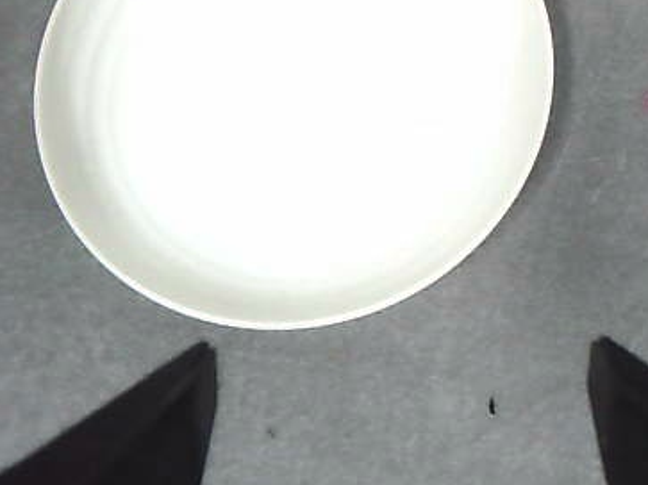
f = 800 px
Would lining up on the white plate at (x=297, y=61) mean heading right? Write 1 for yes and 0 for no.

0

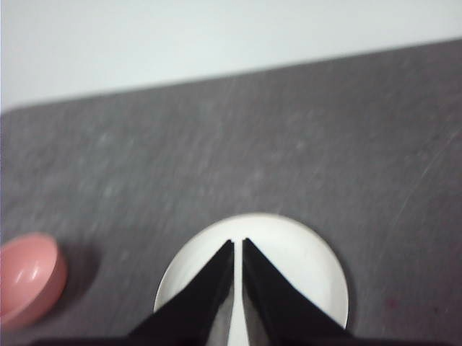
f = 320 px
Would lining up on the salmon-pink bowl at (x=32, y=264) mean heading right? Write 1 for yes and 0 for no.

0

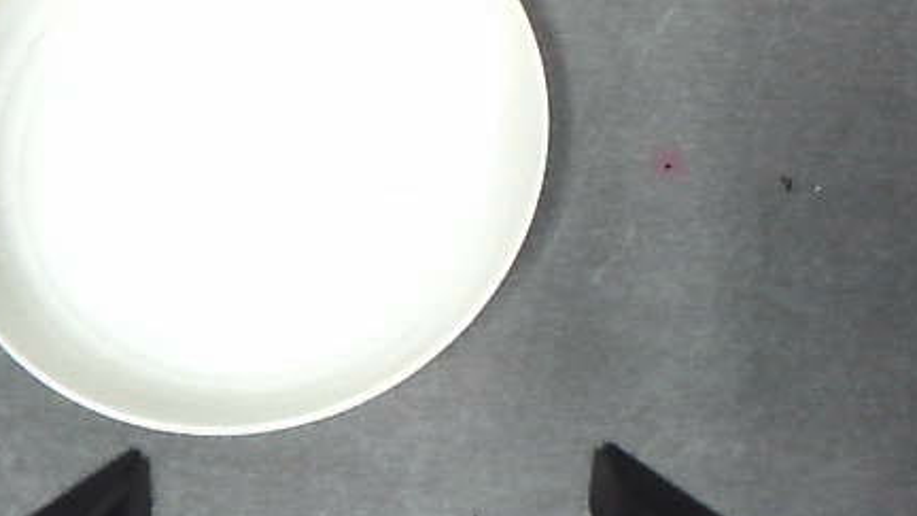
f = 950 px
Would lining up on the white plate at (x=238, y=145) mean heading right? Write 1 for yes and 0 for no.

0

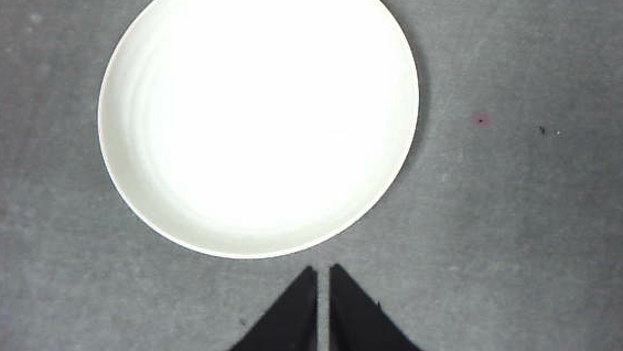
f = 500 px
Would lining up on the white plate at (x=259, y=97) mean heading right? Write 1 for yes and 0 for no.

0

